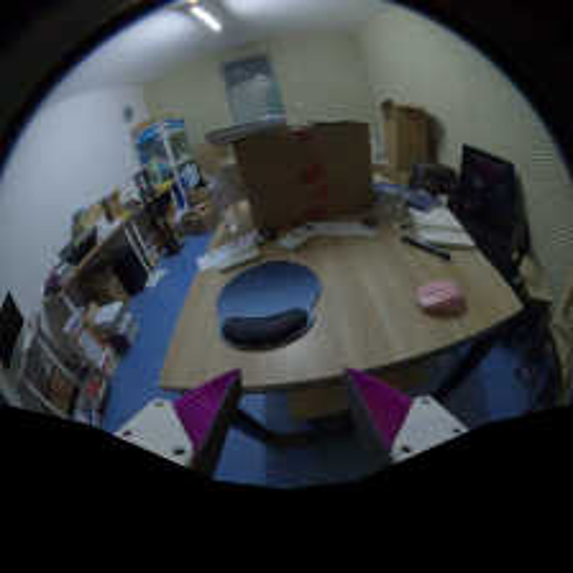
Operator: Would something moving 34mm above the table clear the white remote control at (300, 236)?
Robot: yep
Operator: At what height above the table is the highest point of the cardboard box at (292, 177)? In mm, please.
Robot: 294mm
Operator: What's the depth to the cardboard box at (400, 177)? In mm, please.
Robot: 1897mm
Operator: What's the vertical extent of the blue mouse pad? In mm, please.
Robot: 22mm
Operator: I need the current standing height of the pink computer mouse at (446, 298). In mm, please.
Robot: 36mm
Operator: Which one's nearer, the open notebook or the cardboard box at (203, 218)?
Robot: the open notebook
